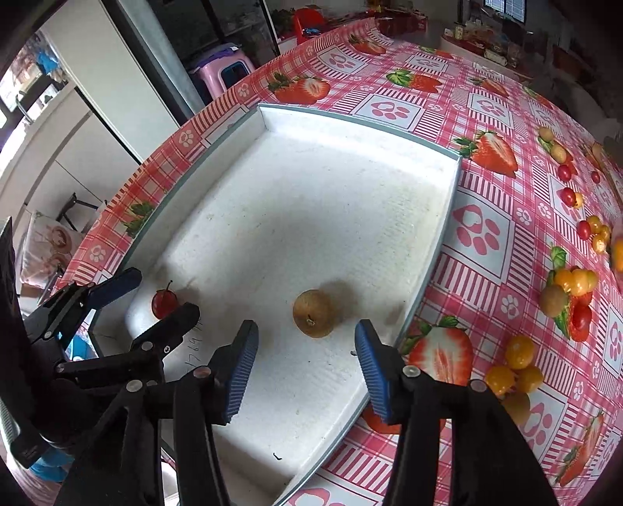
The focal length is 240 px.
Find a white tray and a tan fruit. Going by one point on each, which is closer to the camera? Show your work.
White tray: pixel (299, 201), depth ≈ 18.9 cm
Tan fruit: pixel (312, 310), depth ≈ 13.0 cm
Depths: 13.0 < 18.9
Closer: tan fruit
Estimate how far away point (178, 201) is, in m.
0.193
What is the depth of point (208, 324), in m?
0.161
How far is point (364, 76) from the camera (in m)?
0.274
